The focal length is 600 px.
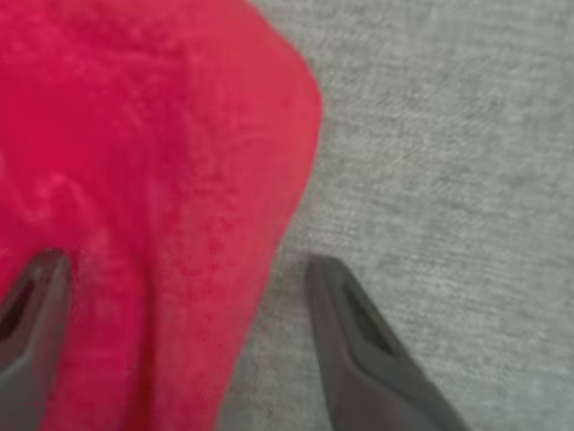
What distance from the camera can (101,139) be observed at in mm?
93

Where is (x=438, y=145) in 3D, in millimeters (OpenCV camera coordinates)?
(23, -11, 102)

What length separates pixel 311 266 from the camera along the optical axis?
3.95 inches

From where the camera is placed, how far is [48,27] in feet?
0.287

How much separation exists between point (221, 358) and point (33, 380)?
3.3cm

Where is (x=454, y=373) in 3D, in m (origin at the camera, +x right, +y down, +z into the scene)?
(0.027, 0.026, 0.107)

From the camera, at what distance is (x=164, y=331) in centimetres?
9.7

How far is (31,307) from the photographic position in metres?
0.082

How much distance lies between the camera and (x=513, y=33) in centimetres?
10.2

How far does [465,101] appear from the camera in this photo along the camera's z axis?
0.102 m

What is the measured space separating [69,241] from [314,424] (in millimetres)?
52

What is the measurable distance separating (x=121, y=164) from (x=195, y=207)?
14 mm

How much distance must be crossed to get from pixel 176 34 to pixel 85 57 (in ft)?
0.049

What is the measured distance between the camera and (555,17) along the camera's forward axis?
0.338 ft

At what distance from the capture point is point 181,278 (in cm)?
9.5

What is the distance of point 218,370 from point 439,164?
0.049m

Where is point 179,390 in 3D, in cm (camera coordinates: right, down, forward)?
(-1.8, 2.9, 9.9)

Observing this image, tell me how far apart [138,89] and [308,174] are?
0.030 meters
